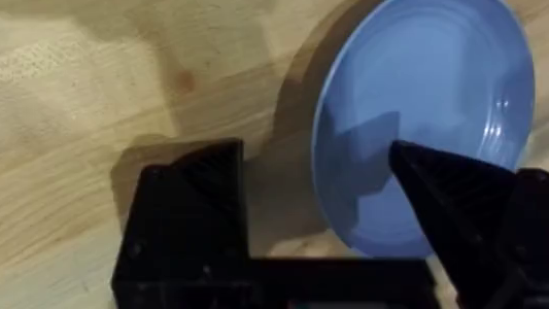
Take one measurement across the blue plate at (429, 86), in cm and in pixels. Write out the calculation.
Real span: about 17.1 cm
Opposite edges: (323, 212), (514, 16)
Apparent span = sqrt((514 - 323)^2 + (212 - 16)^2) = 274 px
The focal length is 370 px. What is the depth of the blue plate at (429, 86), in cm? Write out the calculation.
Depth = focal length * real span / apparent span = 370 * 17.1 / 274 = 23.1 cm
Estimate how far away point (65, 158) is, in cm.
17.8
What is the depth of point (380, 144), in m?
0.243
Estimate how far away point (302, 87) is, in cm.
21.7
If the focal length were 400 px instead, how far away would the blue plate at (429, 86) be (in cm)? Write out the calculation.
Depth = focal length * real span / apparent span = 400 * 17.1 / 274 = 25.0 cm
